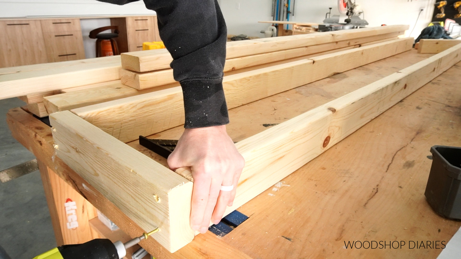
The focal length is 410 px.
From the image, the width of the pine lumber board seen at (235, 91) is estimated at 84 mm.
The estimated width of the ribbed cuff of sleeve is 78 mm.
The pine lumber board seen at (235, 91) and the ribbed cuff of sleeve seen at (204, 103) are 490 mm apart.
